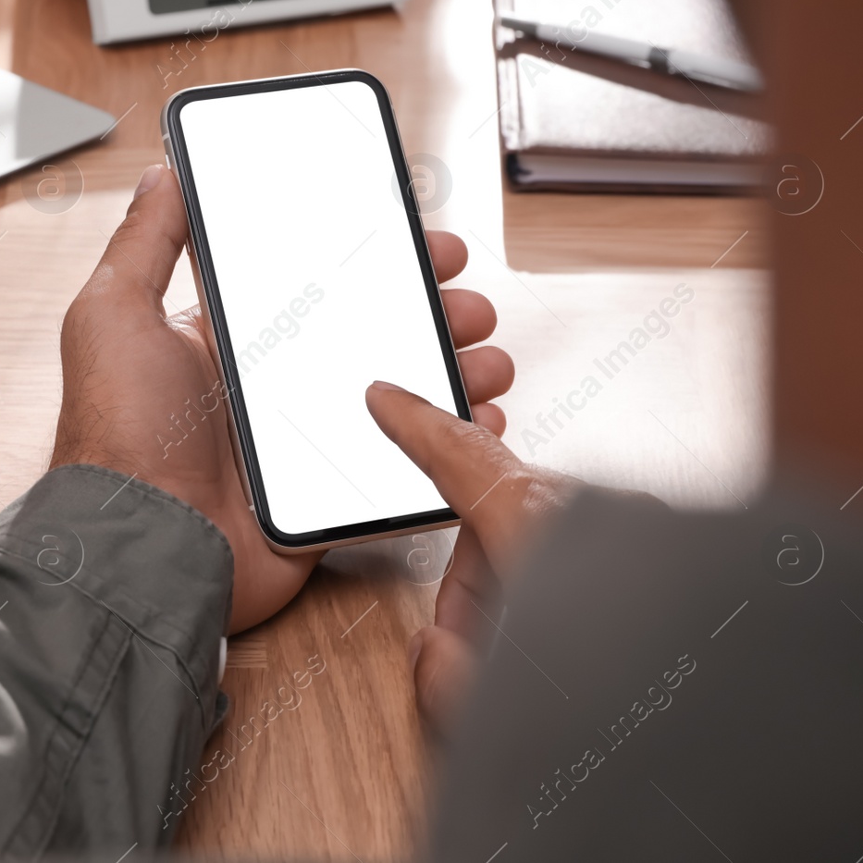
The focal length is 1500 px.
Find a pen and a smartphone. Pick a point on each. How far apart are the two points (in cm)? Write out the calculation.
Pen: at (648, 54), depth ≈ 63.7 cm
Smartphone: at (312, 297), depth ≈ 48.0 cm
Gap across the image ≈ 18.7 cm
Depth gap = 63.7 − 48.0 = 15.7 cm
Distance = √(gap across the image² + depth gap²) = √(18.7² + 15.7²) = 24.4 cm
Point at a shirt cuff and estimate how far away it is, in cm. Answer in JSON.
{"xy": [129, 560], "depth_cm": 41.3}
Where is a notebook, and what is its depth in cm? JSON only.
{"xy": [622, 98], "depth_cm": 62.0}
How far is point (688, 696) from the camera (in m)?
0.314
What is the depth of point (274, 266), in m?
0.481
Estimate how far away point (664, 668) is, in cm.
31.9
